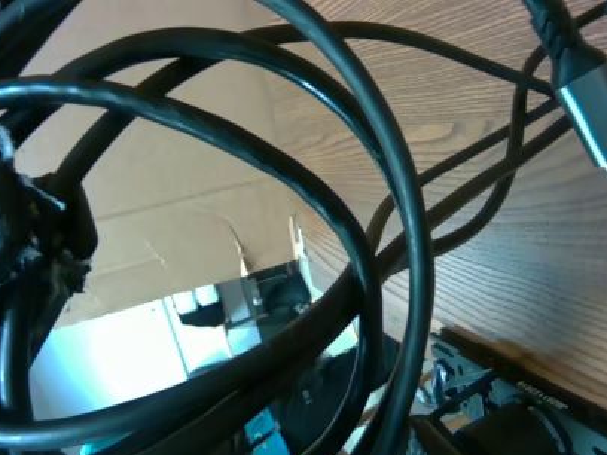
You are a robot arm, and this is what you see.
The planar move that aligns the end effector with the plug located at (600,112) is 2.3 in right and 2.3 in up.
Looking through the camera, the plug located at (600,112) is about 4.1 in away.
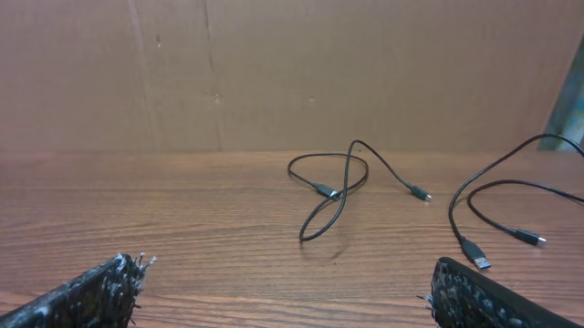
Looking through the camera, the small plug located at (526,236) is about 14.5 in away.
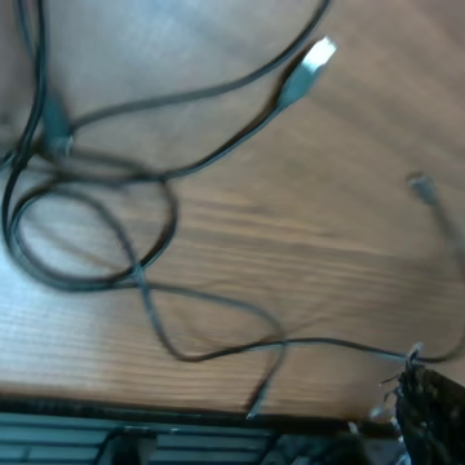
Looking through the camera, the small plug located at (299,82) is about 10.6 in away.
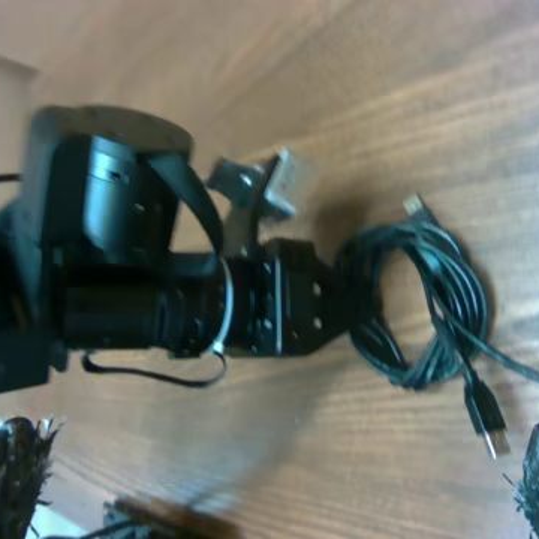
Looking through the camera, the small plug located at (479,397) is about 11.2 in away.
